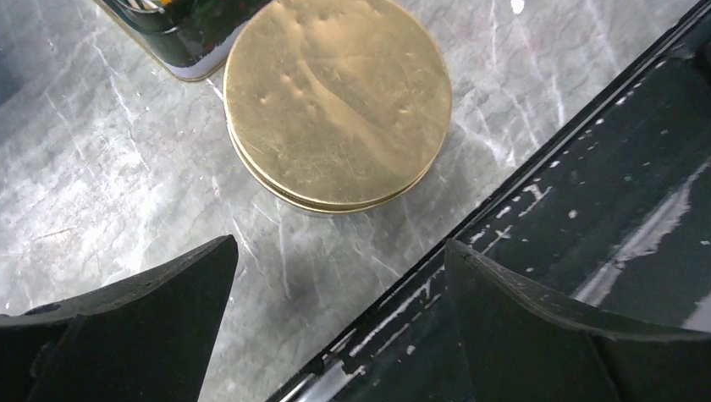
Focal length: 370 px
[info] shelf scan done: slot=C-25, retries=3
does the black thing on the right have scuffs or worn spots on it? yes, it has pale scuffs and worn spots.
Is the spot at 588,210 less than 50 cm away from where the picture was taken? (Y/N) Y
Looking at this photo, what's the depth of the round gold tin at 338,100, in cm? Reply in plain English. Its depth is about 13.0 cm.
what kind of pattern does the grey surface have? marble-like with pale veins
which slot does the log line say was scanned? slot C-25
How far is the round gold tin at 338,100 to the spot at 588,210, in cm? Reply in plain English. That's roughly 16.4 cm.
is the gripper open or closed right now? it's open, with a wide gap between the two fingers.
